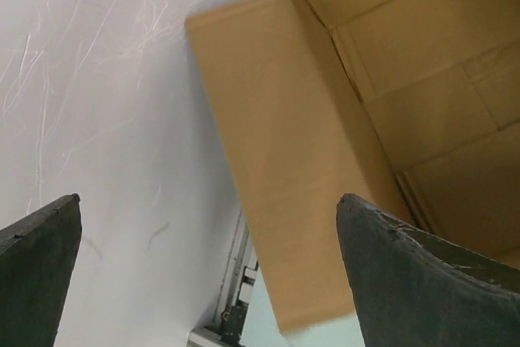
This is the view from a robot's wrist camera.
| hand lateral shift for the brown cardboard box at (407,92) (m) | 0.20 right |
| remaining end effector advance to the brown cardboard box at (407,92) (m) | 0.25 |
